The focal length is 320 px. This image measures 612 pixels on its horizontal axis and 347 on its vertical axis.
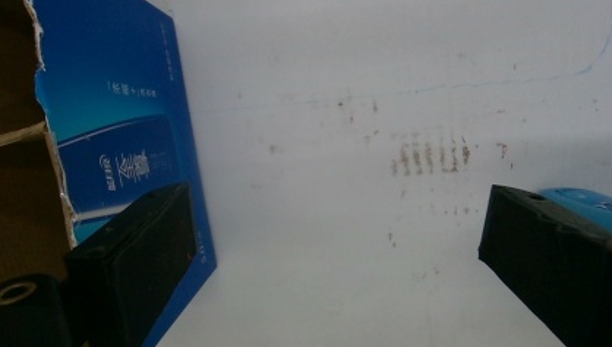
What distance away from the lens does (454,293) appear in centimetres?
32.2

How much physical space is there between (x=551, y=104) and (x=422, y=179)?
128mm

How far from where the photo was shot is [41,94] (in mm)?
144

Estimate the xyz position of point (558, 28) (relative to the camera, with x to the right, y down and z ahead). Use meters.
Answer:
(0.214, -0.123, 0.269)

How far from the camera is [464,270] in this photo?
0.316 m

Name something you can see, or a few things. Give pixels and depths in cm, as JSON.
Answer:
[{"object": "bottle", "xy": [580, 199], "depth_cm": 26.3}]

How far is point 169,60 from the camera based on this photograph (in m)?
0.273

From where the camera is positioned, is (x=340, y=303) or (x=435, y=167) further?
(x=340, y=303)

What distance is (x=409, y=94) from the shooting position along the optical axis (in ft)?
0.945

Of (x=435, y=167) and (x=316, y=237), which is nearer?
(x=435, y=167)

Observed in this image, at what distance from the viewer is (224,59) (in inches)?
11.57

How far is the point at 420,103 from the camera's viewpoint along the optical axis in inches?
11.37

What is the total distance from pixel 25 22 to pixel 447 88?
13.78 inches

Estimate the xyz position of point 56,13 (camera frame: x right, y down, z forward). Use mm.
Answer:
(-123, -79, 156)

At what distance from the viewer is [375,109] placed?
293 millimetres

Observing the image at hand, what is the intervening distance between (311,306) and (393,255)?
0.337 ft

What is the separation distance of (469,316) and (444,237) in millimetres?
92

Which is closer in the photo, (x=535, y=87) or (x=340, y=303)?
(x=535, y=87)
